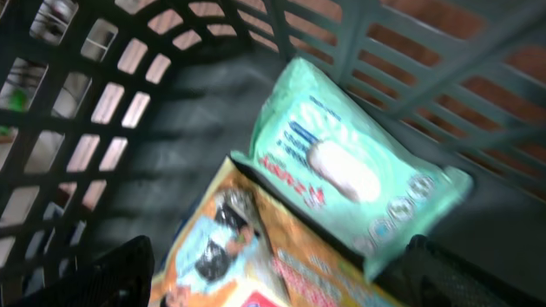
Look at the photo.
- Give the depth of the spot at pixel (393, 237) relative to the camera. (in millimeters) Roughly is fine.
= 172
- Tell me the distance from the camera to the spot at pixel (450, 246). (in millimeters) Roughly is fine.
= 174
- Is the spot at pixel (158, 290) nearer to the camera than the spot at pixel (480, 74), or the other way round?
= spot at pixel (480, 74)
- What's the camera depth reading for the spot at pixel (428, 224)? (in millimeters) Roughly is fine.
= 169
